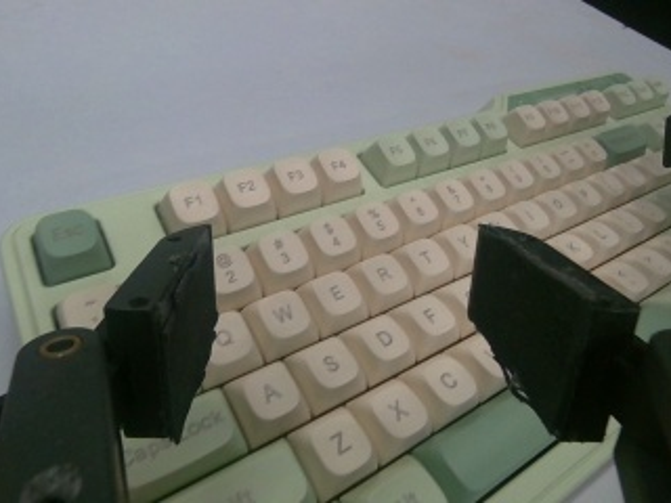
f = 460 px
(1) How far is point [336, 168] from me, looking through this camera (centimeters)? Just the number.
Solution: 16.9
(2) Quick one: depth of point [583, 114] (centimeters)? Just the number.
Solution: 24.4
(3) Report the point-to-point distance between point [326, 187] and point [336, 168]. (Unit: centimeters) Just the number.
Solution: 0.9
(4) Which has the larger distance to the camera, point [183, 63] or point [326, 187]?
Solution: point [183, 63]
(5) How far would I have to move to get from point [577, 154] to point [447, 63] in a straight line (centimeters)? Just the number.
Solution: 15.4
